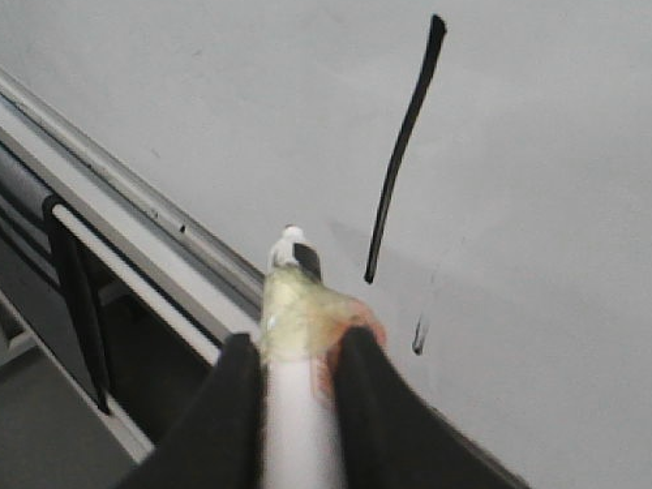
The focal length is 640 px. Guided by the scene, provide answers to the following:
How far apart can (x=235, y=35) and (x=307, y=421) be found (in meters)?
0.159

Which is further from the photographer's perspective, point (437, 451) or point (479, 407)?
point (479, 407)

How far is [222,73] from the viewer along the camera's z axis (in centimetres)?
23.1

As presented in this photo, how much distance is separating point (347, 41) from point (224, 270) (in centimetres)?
15.2

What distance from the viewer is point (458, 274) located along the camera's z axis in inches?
7.74

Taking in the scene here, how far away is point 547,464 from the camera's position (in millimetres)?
211

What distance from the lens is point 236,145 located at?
248mm

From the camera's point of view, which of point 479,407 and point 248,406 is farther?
point 479,407

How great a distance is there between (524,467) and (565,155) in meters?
0.116

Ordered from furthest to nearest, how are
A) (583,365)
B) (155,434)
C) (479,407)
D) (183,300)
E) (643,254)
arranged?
(155,434) > (183,300) > (479,407) > (583,365) > (643,254)

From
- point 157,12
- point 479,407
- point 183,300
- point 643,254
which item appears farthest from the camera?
point 183,300

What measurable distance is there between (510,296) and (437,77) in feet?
0.217

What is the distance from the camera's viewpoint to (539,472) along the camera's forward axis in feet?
0.707

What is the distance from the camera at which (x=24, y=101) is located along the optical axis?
0.395m

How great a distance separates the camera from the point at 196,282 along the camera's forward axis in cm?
34.6

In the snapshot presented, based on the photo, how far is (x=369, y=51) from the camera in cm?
17.8

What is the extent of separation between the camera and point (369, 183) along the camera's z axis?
0.205m

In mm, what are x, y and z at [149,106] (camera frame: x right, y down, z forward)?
(-80, -62, 283)

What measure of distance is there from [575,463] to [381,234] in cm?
9.0

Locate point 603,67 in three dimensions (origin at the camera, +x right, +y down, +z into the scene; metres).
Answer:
(0.059, -0.038, 0.136)

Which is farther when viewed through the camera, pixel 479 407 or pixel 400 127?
pixel 479 407

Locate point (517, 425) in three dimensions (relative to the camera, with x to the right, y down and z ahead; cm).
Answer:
(6.1, 5.8, 21.2)

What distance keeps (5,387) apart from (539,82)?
1.285 metres
